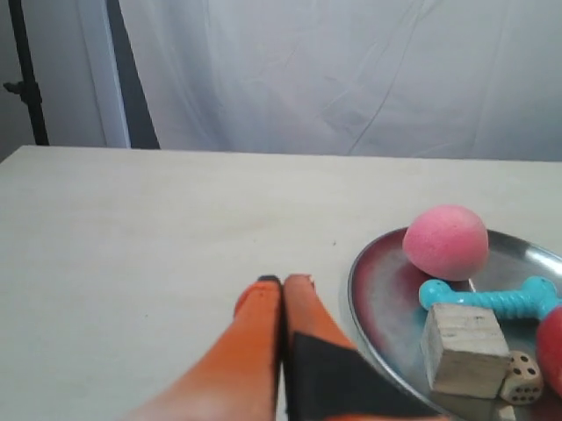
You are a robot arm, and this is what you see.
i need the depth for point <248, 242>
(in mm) 513 mm.
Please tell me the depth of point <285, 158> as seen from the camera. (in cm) 71.5 cm.
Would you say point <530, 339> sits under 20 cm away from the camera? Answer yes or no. No.
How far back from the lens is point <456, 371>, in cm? 33.6 cm.
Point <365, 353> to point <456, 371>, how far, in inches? 3.0 in.
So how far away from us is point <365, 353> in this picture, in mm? 383 mm.
